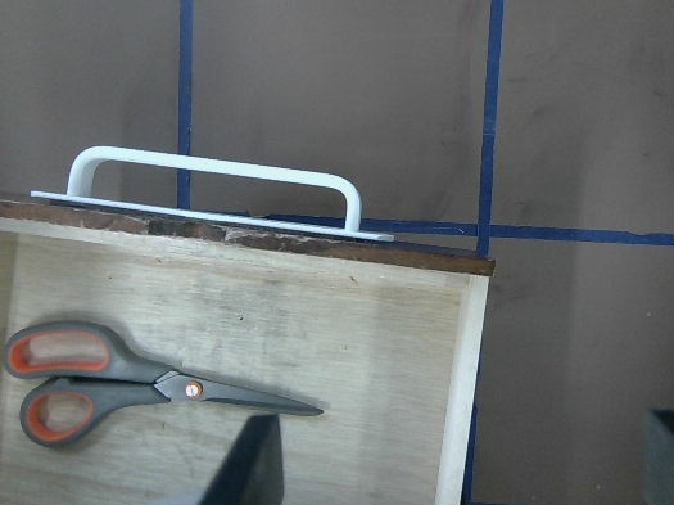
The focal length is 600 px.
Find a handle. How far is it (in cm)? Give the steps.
Position in the image: (58, 347)
Edge pixels: (88, 375), (89, 322)
Size in the image = √((89 − 88)² + (375 − 322)²) = 53 px
Physical size ≈ 3.3 cm
Distance from the camera = focal length × physical size / size in the image = 600 × 3.3 / 53 = 37.4 cm
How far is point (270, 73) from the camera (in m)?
0.475
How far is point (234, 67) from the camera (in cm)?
47.5
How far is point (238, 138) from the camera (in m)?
0.482
